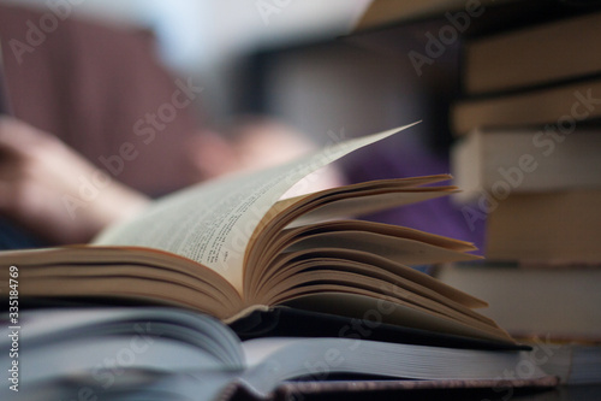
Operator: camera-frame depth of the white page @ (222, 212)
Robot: 15.7 in
